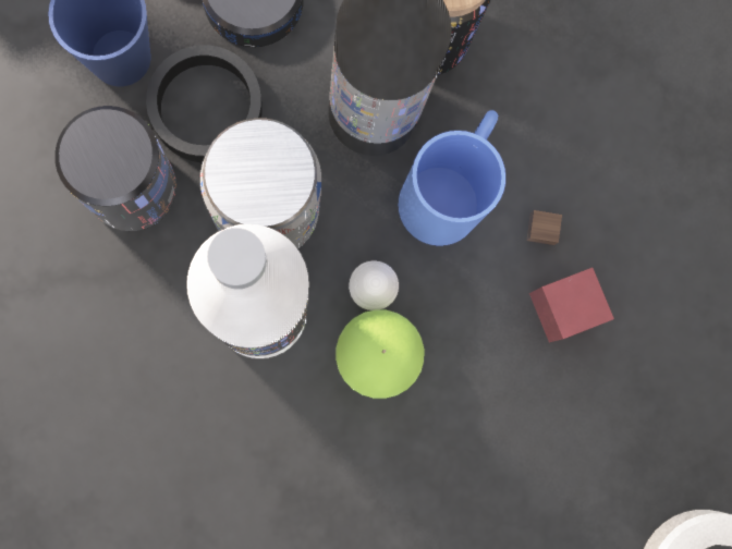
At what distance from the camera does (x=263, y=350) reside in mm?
678

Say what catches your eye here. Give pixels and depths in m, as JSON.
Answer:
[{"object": "block", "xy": [571, 305], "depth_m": 0.767}, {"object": "can", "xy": [116, 168], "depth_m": 0.690}, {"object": "mug", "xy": [452, 184], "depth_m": 0.814}]

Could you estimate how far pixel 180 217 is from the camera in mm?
799

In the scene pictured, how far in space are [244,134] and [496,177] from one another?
191mm

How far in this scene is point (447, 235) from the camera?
30.08 inches

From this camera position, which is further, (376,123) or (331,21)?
(331,21)

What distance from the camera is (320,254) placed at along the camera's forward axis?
2.635ft

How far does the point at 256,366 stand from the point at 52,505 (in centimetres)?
19.3

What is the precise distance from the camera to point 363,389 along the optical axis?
2.443 ft

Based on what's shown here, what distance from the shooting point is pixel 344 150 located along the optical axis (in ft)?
2.68

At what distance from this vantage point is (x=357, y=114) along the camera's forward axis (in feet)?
2.36

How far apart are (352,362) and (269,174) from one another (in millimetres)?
158

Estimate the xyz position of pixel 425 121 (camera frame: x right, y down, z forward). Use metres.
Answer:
(0.050, -0.129, 0.824)

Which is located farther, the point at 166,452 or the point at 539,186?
the point at 539,186

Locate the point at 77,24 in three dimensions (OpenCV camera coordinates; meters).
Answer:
(-0.229, -0.198, 0.768)

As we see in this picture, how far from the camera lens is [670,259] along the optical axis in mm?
822

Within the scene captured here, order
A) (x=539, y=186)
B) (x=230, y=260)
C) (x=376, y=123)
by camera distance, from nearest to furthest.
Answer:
(x=230, y=260), (x=376, y=123), (x=539, y=186)

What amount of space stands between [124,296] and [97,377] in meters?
0.07
